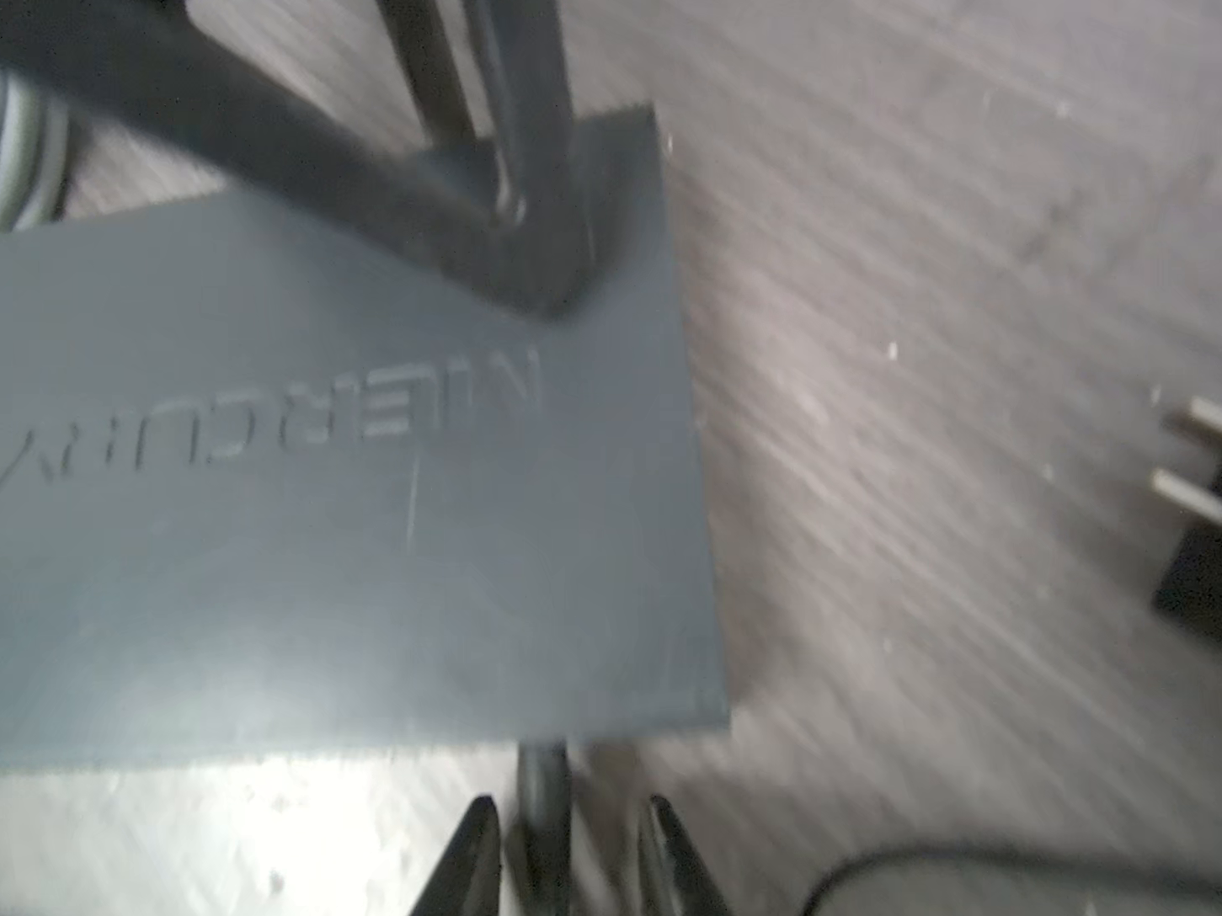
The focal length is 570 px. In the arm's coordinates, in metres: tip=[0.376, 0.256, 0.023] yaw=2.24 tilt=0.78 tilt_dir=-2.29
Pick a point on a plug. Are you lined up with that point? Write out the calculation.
Plug: pixel (541, 764)
Going straight down, the gripper lands at: (566, 820)
Offset right in the image ≈ -0.004 m
Offset up in the image ≈ 0.008 m
Image right, in the arm's axes = (cos(yaw), sin(yaw)) = (cos(2.24), sin(2.24)) = (-0.620, 0.784)
Image up, in the arm's axes = (-sin(yaw), cos(yaw)) = (-0.784, -0.620)
Move = offset right × image right + offset up × image up = -0.004 × (-0.620, 0.784) + 0.008 × (-0.784, -0.620) = (-0.004, -0.008) m
New position = tip + move = (0.376, 0.256) + (-0.004, -0.008) = (0.372, 0.248) m
Distance to move = √((-0.004)² + (-0.008)²) = 0.009 m
Lined up (within 0.02 m)? 0.009 < 0.02, so yes
